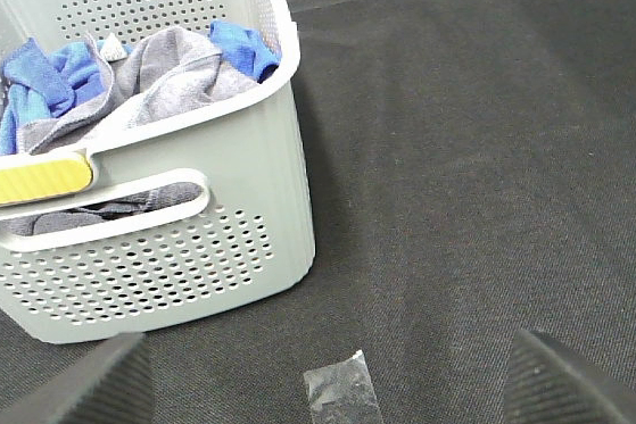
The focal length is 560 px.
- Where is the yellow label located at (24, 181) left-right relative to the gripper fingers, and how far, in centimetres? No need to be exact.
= 15 left
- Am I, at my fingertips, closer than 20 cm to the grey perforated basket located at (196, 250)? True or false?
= False
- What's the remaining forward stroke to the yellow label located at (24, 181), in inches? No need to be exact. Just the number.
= 7
